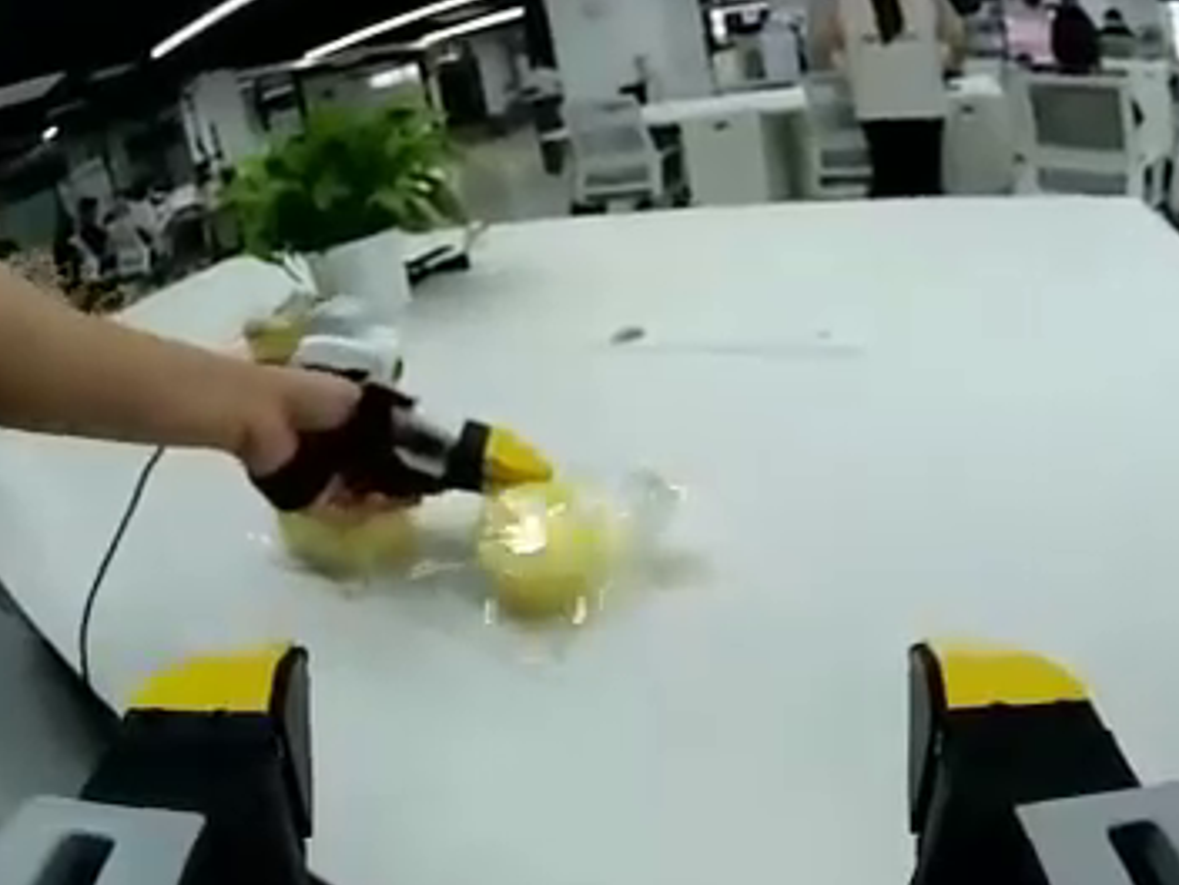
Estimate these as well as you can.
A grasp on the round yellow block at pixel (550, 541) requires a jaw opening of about 7.8cm.
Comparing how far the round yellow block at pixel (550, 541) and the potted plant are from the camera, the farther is the potted plant.
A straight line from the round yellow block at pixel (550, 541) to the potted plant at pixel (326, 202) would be 64.6cm long.
